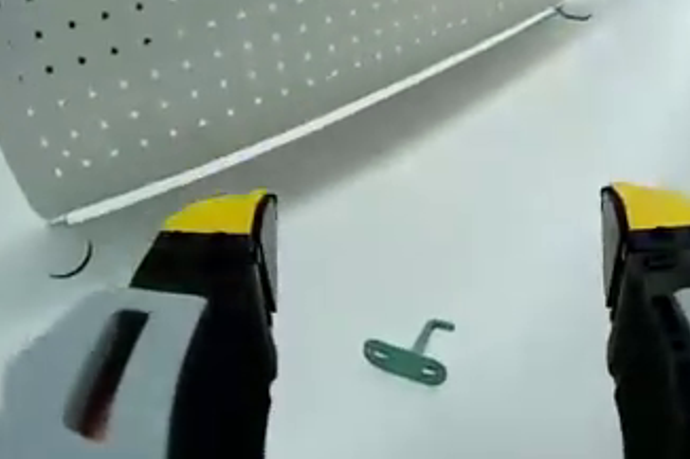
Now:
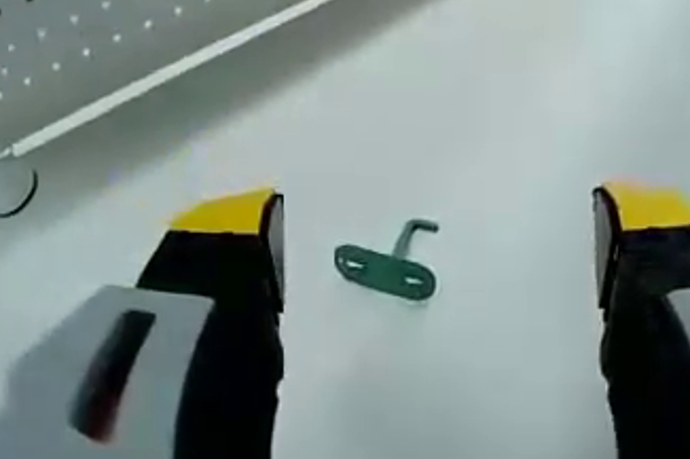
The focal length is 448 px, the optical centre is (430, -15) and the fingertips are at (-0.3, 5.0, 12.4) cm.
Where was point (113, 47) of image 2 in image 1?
[168, 140]
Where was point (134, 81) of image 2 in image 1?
[185, 170]
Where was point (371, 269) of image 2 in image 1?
[394, 359]
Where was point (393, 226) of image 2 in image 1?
[415, 325]
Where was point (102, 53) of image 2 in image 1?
[158, 145]
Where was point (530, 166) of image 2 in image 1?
[543, 276]
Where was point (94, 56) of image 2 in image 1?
[150, 146]
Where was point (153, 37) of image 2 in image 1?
[205, 134]
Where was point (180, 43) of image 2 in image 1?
[230, 140]
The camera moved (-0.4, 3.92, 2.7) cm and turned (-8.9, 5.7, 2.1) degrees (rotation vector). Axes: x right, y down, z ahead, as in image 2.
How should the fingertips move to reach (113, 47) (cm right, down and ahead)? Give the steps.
Match in image 1: (168, 140)
Lens distortion: too large to triangulate
Depth by eye ~ 25.2 cm
Right of the camera ~ -22.0 cm
Down from the camera ~ 4.3 cm
From the fingertips = (right, down, depth) - fingertips = (-22.0, 4.3, 25.2) - (-0.3, 5.0, 12.4) = (-21.7, -0.7, 12.8) cm
Is that point where the fingertips would close? no
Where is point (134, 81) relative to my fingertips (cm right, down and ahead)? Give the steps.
Match in image 1: (185, 170)
Lens distortion: too large to triangulate
Depth by eye ~ 26.9 cm
Right of the camera ~ -21.6 cm
Down from the camera ~ 7.0 cm
From the fingertips = (right, down, depth) - fingertips = (-21.6, 7.0, 26.9) - (-0.3, 5.0, 12.4) = (-21.3, 2.0, 14.5) cm
Is that point where the fingertips would close? no
